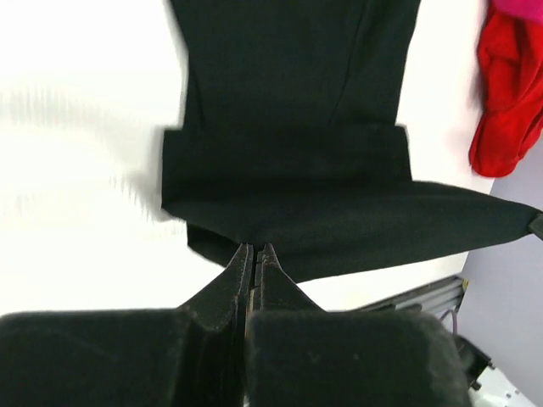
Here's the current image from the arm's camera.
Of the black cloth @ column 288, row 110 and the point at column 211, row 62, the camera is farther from the black cloth @ column 288, row 110.
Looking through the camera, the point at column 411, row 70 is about 395 millimeters away.
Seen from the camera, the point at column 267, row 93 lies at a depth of 272 millimeters.
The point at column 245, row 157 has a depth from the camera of 277 millimeters.
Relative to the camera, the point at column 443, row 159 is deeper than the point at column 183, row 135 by 268 millimeters.
